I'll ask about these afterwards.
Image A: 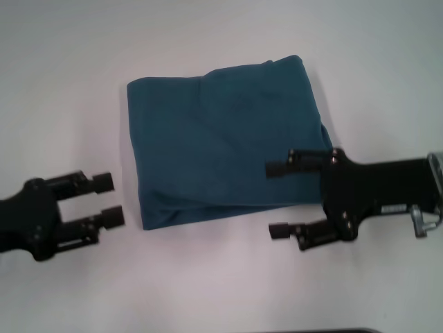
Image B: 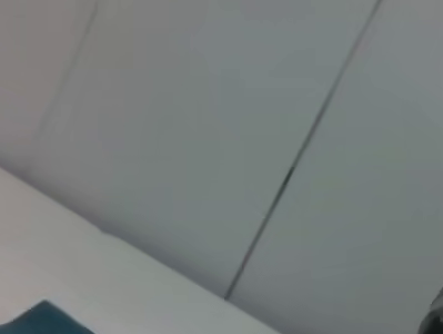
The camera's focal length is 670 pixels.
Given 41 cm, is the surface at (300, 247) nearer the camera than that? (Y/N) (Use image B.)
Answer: N
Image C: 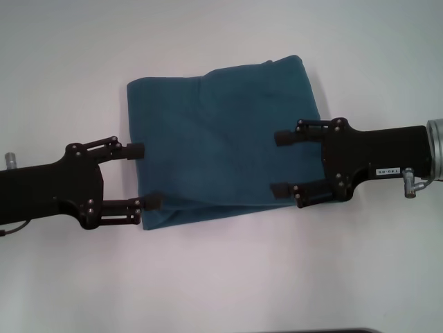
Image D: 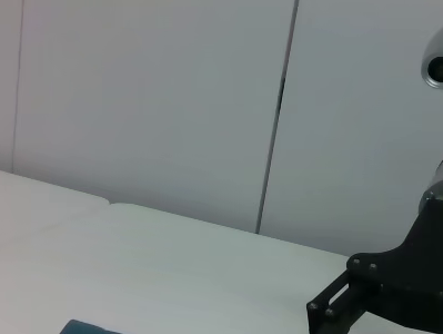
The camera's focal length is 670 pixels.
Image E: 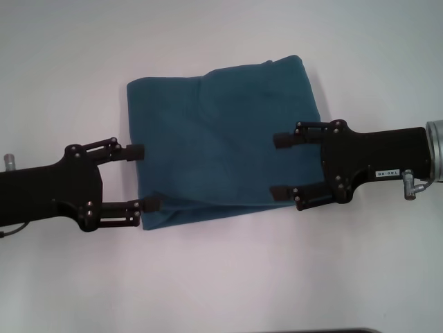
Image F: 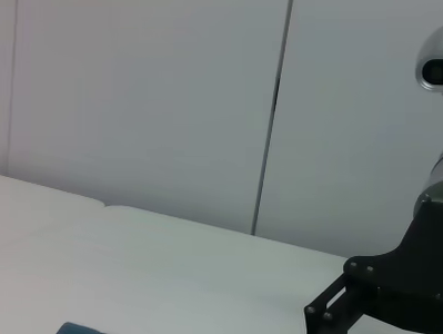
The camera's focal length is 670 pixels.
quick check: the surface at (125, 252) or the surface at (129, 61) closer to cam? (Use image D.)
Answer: the surface at (125, 252)
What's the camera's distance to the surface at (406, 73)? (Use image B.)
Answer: 86.6 cm
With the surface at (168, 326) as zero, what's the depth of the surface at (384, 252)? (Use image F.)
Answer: 27.0 cm
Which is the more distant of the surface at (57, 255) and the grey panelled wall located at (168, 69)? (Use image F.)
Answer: the grey panelled wall located at (168, 69)
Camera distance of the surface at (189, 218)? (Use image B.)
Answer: 95.4 cm
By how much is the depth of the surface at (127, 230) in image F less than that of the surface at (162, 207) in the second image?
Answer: 14.4 cm
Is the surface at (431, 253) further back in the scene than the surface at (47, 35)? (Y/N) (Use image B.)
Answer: N
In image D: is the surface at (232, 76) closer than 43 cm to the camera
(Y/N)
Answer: N
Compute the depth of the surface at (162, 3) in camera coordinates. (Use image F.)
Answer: 87.7 cm
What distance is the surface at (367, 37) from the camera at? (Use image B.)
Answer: 88.5 cm
